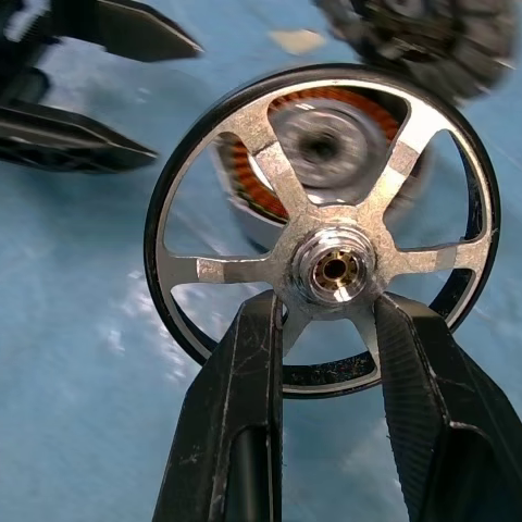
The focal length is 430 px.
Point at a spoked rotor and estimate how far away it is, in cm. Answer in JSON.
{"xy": [336, 258], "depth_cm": 9.2}
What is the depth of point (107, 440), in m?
0.166
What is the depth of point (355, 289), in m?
0.095
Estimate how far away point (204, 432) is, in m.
0.062
